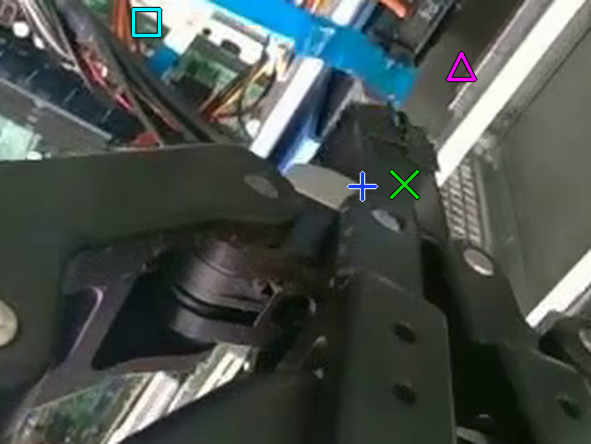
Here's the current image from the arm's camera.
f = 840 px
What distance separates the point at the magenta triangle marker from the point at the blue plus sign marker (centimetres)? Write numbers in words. Six centimetres.
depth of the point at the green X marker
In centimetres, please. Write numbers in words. Fourteen centimetres.
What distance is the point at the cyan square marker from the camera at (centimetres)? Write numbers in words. Thirty-one centimetres.
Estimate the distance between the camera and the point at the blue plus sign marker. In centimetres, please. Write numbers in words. Fourteen centimetres.
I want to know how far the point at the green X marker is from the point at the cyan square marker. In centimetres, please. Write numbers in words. Twenty centimetres.
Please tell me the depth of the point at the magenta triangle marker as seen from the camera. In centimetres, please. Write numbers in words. Nineteen centimetres.
